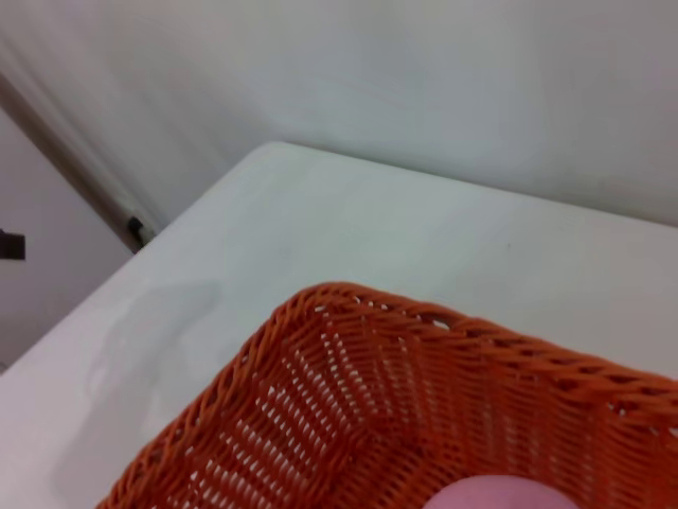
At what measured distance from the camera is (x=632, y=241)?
0.369 meters

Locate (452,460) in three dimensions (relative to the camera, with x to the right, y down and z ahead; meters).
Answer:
(0.052, 0.100, 0.314)

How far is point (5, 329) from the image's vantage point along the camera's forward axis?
1.333 meters

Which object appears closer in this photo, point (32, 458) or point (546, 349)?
point (546, 349)

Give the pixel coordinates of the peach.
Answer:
(498, 494)

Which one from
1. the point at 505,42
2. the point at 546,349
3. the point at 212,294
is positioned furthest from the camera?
the point at 212,294

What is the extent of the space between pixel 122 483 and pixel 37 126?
1295mm

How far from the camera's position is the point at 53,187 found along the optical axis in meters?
1.383

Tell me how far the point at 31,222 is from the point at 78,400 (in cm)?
98.2

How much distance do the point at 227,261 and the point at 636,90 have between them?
0.341 metres

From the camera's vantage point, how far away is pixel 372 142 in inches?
21.60

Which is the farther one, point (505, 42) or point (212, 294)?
point (212, 294)

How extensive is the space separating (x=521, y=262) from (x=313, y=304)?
0.146 m

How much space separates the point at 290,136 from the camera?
2.130 feet

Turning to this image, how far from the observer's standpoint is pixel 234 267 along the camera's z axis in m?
0.534

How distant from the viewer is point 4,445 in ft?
1.639

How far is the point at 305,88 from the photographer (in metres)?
0.560

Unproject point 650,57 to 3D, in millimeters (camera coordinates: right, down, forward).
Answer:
(148, -96, 315)
